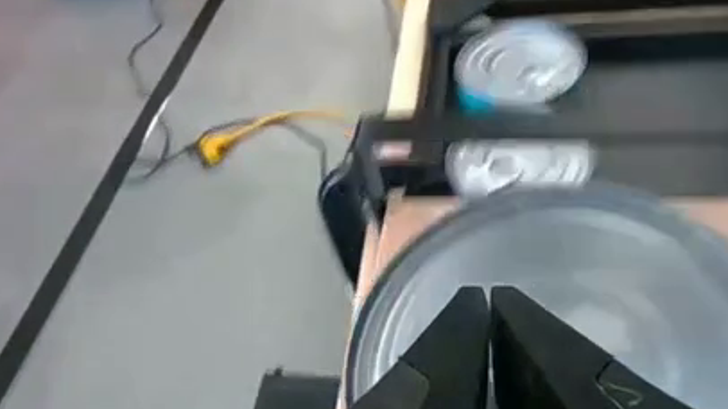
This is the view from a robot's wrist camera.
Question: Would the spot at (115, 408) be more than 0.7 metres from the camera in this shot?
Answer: Yep

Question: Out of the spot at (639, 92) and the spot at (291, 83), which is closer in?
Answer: spot at (639, 92)

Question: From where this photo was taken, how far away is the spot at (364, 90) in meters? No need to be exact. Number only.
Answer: 1.7

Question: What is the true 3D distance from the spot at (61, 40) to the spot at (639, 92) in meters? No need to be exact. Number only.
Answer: 2.2

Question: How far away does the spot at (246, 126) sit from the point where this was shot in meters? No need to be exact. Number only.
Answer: 1.7

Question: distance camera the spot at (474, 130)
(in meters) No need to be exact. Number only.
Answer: 0.4

